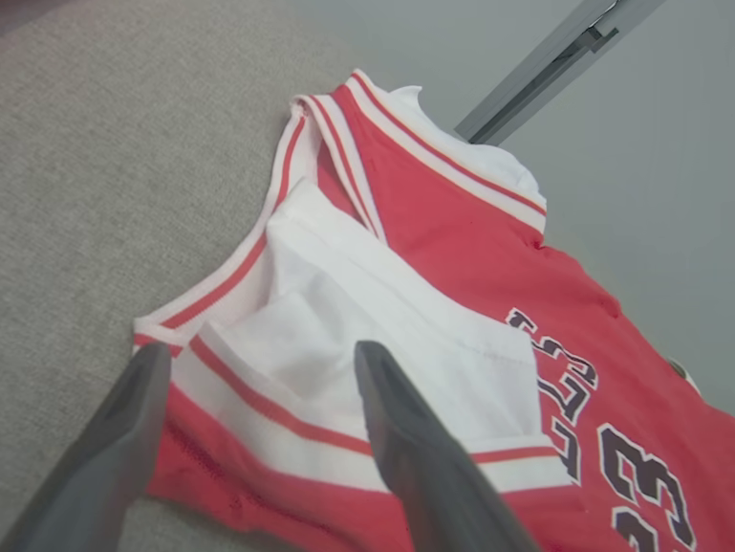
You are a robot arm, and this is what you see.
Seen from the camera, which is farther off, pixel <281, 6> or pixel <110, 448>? Pixel <281, 6>.
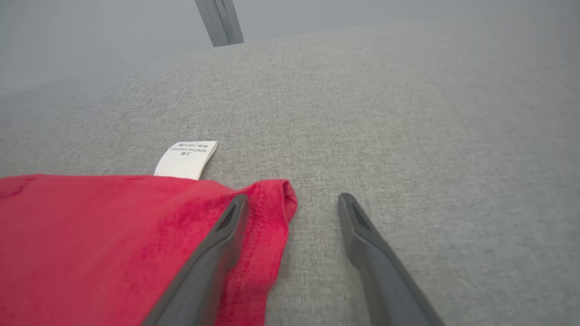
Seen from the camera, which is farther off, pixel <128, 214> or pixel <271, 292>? Pixel <128, 214>.
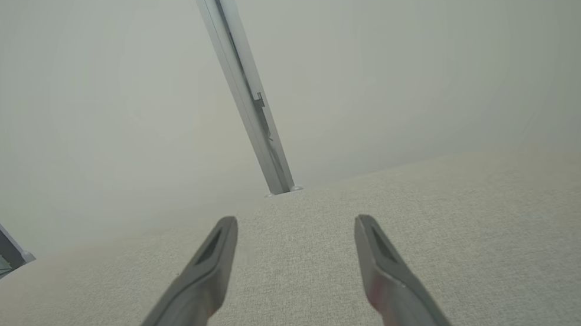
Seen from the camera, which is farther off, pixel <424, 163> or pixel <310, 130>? Pixel <310, 130>.
